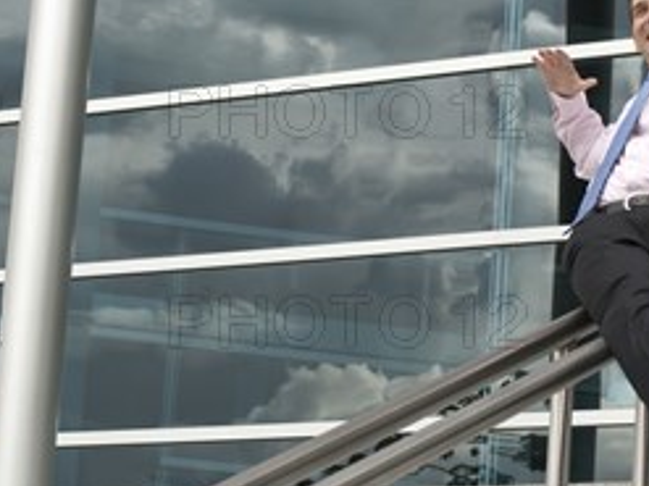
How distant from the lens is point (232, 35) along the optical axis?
40.2 feet

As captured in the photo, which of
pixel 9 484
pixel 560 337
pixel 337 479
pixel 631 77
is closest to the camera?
pixel 337 479

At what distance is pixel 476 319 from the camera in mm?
11274

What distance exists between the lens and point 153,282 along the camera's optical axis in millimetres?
12173

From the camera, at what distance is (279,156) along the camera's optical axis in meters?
12.0

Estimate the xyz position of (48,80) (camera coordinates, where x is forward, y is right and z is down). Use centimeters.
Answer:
(963, -102, -60)

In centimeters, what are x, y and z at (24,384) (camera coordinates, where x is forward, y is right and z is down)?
(939, -108, 51)

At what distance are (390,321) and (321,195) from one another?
732 millimetres

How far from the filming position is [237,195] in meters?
12.1

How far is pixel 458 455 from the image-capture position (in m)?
11.0

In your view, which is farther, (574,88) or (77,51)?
(77,51)

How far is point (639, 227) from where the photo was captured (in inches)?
228

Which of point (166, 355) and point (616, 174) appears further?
point (166, 355)

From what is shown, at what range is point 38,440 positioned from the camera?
934cm

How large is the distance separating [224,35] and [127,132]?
666 mm

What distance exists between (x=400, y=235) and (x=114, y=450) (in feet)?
5.62

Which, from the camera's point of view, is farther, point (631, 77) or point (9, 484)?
point (631, 77)

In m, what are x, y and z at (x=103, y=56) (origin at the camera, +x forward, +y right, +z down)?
(12.56, -1.07, -0.90)

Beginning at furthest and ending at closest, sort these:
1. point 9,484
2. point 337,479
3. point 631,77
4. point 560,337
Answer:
point 631,77
point 9,484
point 560,337
point 337,479

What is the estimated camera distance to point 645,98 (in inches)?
240

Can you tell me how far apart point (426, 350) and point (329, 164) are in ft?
3.51

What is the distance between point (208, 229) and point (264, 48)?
893 millimetres

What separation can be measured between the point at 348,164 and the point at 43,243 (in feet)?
8.50
